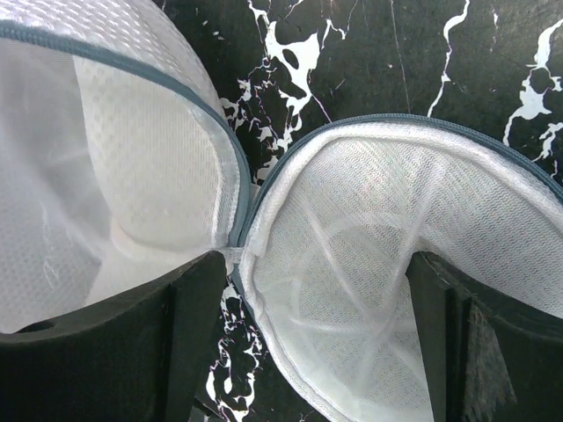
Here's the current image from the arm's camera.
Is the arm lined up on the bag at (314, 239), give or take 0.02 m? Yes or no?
yes

